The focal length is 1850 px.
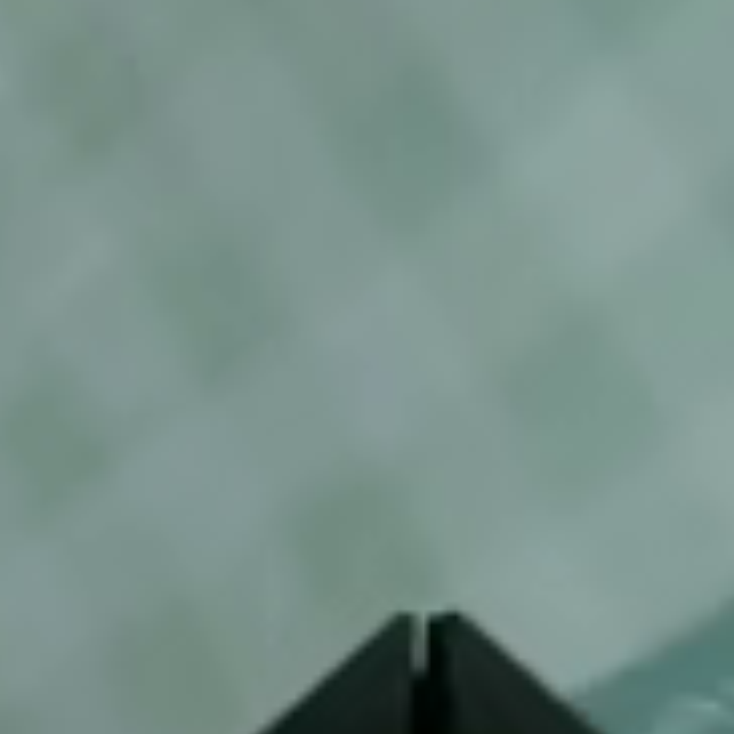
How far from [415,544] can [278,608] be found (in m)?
0.05

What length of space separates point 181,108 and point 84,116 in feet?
0.12

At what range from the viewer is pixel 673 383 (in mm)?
462

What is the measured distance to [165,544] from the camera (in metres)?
0.55

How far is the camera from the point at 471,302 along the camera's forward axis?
0.49 metres

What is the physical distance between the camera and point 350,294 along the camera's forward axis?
1.678ft

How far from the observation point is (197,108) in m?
0.54

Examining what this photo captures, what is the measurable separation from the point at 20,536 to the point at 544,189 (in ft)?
0.68

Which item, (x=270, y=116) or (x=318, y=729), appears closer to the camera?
(x=318, y=729)

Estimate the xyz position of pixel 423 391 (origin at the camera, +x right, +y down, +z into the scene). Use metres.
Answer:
(0.015, 0.007, 0.500)

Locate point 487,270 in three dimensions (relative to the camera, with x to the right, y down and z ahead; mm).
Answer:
(32, -26, 488)

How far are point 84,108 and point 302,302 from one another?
0.322ft

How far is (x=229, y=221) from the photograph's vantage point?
0.53 meters

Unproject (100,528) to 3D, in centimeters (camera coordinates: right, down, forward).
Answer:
(-8.0, 4.9, 56.3)

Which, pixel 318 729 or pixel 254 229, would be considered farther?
pixel 254 229

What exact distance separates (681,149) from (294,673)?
184mm

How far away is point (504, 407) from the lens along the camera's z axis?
48.7cm

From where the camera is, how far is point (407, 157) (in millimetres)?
502

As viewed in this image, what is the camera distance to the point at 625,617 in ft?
1.55

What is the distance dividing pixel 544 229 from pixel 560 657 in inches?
4.38
